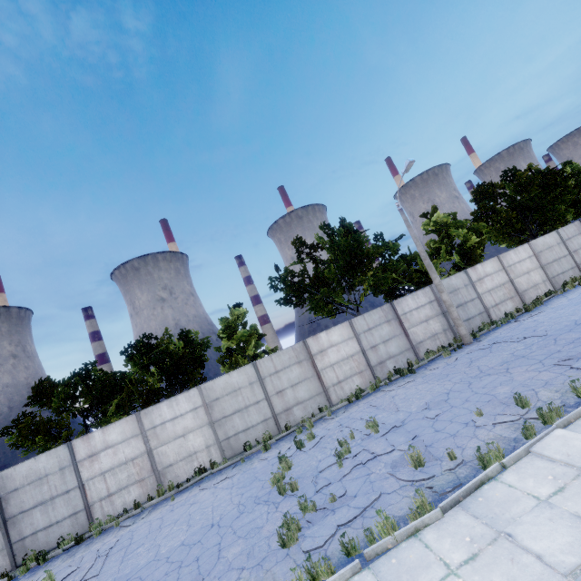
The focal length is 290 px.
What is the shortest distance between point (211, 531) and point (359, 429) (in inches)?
224

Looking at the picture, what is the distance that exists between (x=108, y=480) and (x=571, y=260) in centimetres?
3064

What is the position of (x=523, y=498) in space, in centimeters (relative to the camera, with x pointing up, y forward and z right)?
(-365, 509, 408)

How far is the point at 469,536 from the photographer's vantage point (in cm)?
481

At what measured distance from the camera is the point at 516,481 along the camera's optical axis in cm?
551

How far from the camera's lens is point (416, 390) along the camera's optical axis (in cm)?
1240

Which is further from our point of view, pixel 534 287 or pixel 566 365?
pixel 534 287

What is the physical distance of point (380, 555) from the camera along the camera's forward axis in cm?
518

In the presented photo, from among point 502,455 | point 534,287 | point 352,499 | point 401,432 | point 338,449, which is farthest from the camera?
point 534,287

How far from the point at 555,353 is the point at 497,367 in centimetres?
180

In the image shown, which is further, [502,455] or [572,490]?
[502,455]

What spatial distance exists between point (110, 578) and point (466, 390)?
12320 mm

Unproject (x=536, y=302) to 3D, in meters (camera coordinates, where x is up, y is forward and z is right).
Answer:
(-0.75, 17.73, 14.99)

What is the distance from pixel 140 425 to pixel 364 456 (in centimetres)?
1037

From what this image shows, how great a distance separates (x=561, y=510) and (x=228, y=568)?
6564 mm

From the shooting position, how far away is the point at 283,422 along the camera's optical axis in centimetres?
1459

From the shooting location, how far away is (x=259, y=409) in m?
14.5

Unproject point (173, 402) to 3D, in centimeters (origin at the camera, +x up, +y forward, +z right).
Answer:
(-538, 1394, -560)

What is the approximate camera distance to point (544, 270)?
19.8 meters

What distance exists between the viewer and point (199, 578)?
6453 mm

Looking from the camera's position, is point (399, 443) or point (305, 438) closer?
point (399, 443)

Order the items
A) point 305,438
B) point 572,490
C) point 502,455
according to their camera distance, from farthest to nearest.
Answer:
point 305,438, point 502,455, point 572,490

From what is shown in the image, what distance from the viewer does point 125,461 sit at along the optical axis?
42.8 feet
